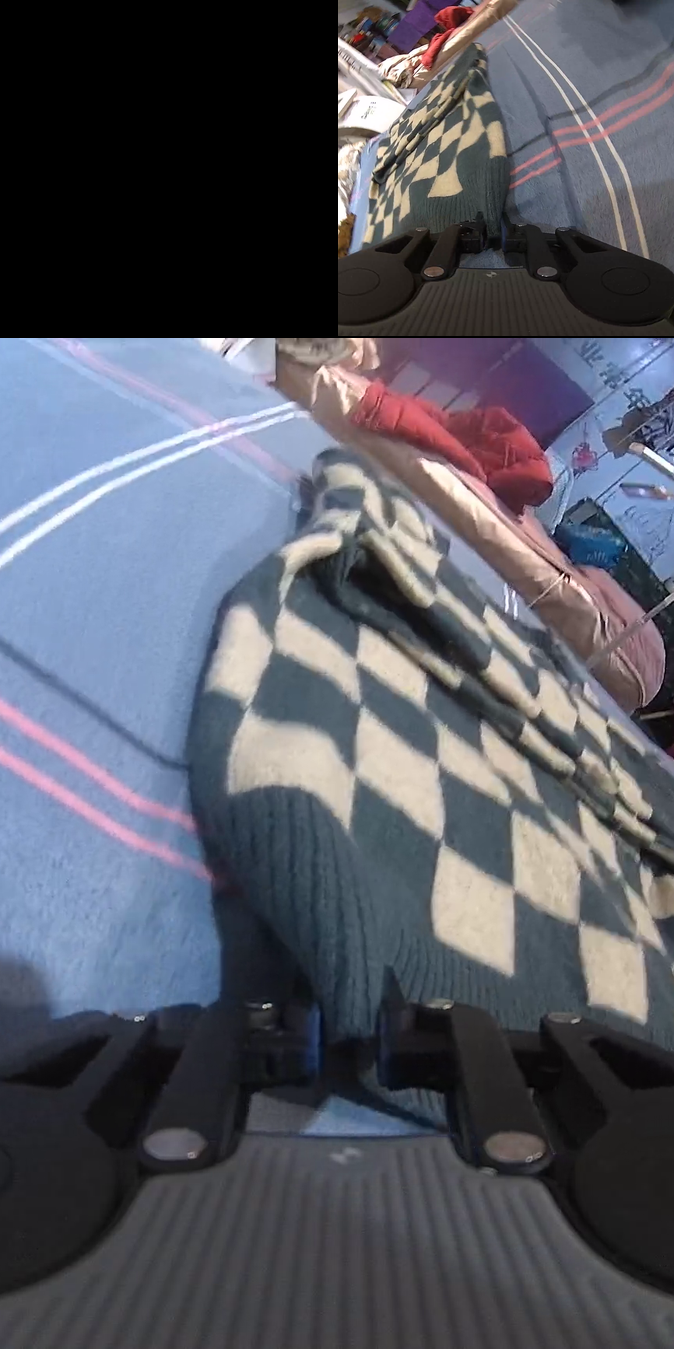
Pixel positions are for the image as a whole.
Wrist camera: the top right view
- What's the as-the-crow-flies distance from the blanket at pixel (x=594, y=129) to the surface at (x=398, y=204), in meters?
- 0.330 meters.
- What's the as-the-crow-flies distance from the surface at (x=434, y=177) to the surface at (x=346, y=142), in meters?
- 1.169 meters.
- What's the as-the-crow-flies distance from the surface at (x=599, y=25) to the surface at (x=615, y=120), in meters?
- 0.166 meters.
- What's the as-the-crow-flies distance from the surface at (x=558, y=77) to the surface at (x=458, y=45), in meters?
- 1.091 meters.
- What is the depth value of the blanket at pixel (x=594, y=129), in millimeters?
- 138 millimeters.
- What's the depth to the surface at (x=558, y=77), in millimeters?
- 193 millimeters.
